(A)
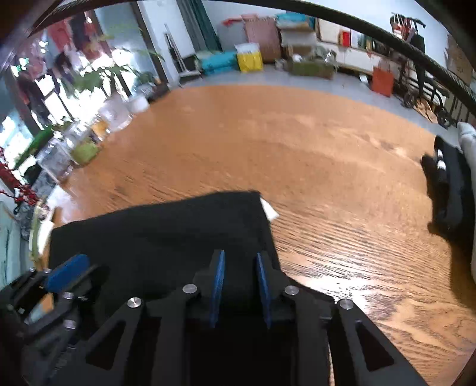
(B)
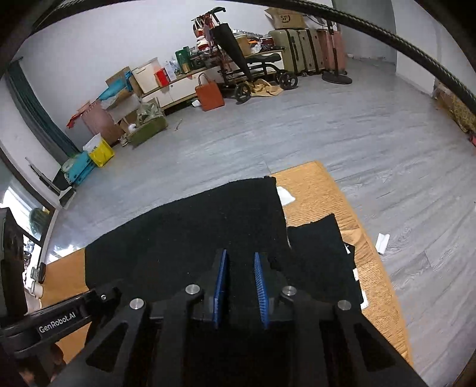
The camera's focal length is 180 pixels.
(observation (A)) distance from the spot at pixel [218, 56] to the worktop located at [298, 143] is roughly 2396 mm
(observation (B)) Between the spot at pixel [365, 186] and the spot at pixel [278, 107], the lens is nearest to the spot at pixel [365, 186].
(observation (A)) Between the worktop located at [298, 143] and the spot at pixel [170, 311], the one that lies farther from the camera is the worktop located at [298, 143].
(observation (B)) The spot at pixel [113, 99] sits 1340 mm from the camera.
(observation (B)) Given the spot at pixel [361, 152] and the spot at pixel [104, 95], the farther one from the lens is the spot at pixel [104, 95].
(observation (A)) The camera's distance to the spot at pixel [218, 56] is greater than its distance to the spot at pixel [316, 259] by 1590 mm.
